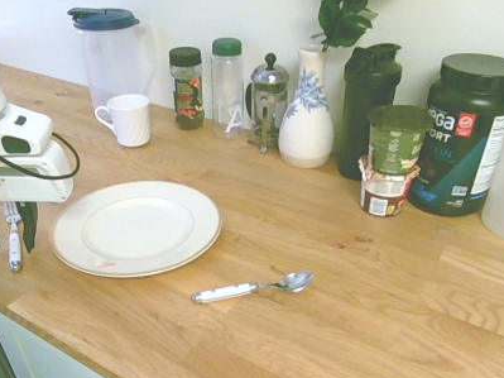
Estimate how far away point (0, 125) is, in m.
0.578
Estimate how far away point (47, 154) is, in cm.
60.8
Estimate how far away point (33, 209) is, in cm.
67.9
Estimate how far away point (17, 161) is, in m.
0.605
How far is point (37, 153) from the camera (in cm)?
59.3
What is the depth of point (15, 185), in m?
0.636
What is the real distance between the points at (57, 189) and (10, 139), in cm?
8.4
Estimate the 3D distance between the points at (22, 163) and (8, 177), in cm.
3.0
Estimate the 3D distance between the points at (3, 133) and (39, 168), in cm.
6.1
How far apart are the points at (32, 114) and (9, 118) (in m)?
0.032
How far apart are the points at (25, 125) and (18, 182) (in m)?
0.078
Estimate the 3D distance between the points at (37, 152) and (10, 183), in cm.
7.4
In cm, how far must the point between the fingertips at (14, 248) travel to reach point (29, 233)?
5.2
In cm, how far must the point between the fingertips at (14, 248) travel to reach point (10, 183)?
12.8
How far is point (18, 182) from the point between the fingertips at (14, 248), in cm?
13.3
